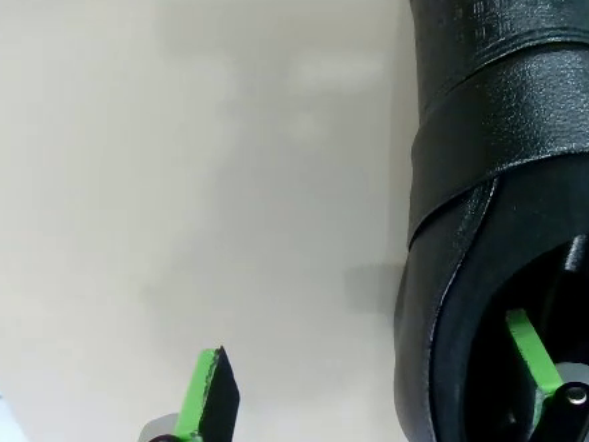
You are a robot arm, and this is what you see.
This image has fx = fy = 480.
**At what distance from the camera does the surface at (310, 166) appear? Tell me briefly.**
The distance between the lens and the surface at (310, 166) is 6.8 inches.

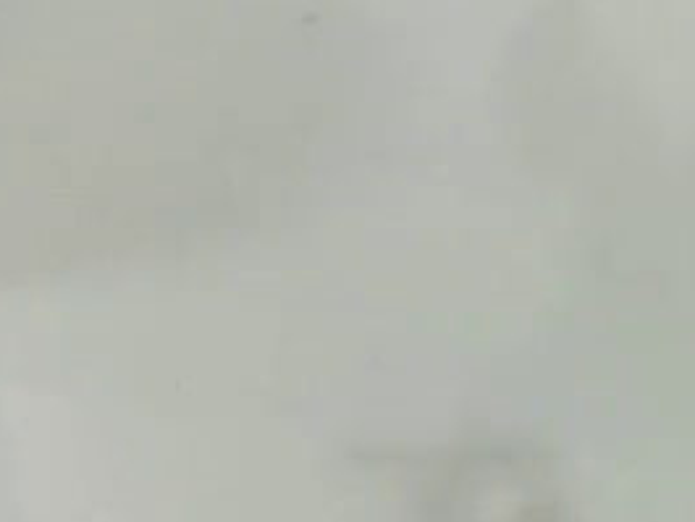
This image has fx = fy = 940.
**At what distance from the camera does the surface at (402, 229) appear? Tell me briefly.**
The distance between the lens and the surface at (402, 229) is 15.4 inches.

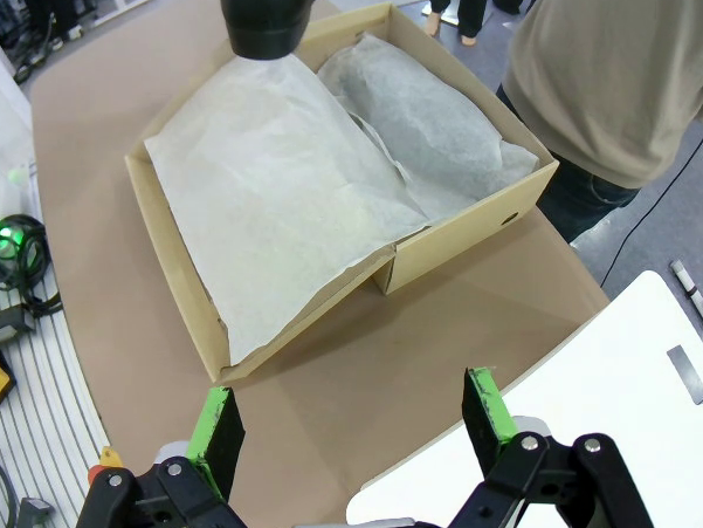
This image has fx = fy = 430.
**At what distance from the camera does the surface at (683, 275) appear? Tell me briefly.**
The distance between the lens and the surface at (683, 275) is 40.5 inches.

